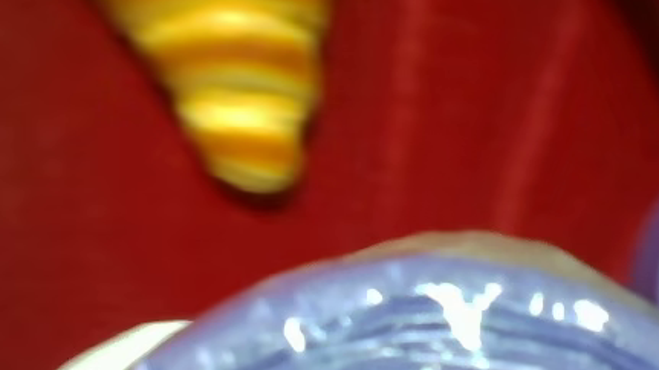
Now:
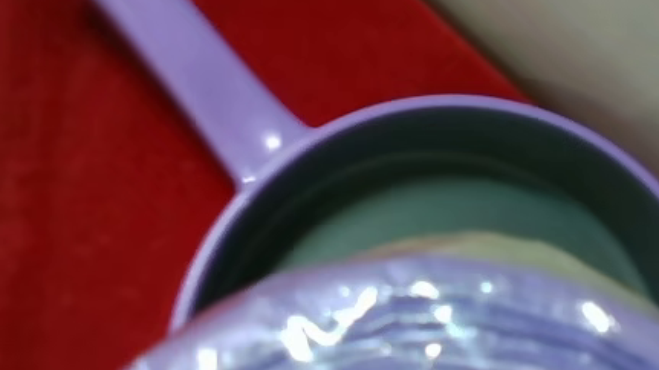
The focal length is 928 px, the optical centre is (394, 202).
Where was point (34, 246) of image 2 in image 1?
[548, 144]
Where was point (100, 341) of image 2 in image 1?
[580, 225]
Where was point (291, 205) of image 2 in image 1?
out of view
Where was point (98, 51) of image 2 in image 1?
[615, 10]
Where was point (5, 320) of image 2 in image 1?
[521, 191]
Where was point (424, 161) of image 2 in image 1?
out of view
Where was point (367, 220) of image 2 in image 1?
out of view
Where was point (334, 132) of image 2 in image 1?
out of view
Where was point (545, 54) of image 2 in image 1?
out of view
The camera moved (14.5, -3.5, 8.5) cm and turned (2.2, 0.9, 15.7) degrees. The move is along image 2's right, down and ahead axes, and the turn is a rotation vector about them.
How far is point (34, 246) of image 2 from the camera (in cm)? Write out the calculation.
Same point in image 1: (548, 144)
Lens distortion: small
With the camera's turn undone = (548, 144) rotated by (-2.2, -0.9, -15.7) degrees = (516, 142)
Shift in x = 516 - 34 = 482 px
Pixels from centre = 516 - 394 = 122 px
Depth = (focal length * move right - pixels from centre * move ahead) / shift = (928 * 14.5 - 122 * 8.5) / 482 = (13456 - 1037) / 482 = 12419 / 482 = 25.8 cm
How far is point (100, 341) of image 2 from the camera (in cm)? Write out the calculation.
Same point in image 1: (580, 225)
Lens distortion: small
With the camera's turn undone = (580, 225) rotated by (-2.2, -0.9, -15.7) degrees = (569, 211)
Shift in x = 569 - 100 = 469 px
Pixels from centre = 569 - 394 = 175 px
Depth = (focal length * move right - pixels from centre * move ahead) / shift = (928 * 14.5 - 175 * 8.5) / 469 = (13456 - 1487.5) / 469 = 11968.5 / 469 = 25.5 cm
